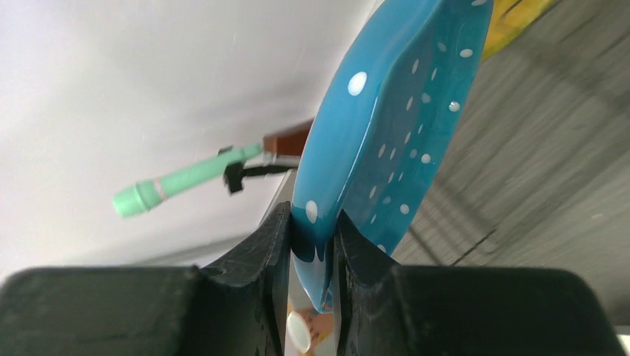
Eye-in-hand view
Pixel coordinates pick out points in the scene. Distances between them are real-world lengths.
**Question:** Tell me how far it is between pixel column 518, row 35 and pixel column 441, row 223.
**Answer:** Roughly 265 millimetres.

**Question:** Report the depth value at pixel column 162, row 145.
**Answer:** The camera is 584 millimetres from pixel column 162, row 145.

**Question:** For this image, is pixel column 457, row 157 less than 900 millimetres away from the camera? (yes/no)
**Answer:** yes

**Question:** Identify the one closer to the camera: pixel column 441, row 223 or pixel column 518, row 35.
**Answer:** Going with pixel column 518, row 35.

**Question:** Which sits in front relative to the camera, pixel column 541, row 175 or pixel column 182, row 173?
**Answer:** Pixel column 541, row 175, I think.

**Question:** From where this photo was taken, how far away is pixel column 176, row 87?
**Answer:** Roughly 502 millimetres.

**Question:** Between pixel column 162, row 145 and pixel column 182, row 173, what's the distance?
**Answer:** Around 130 millimetres, point to point.

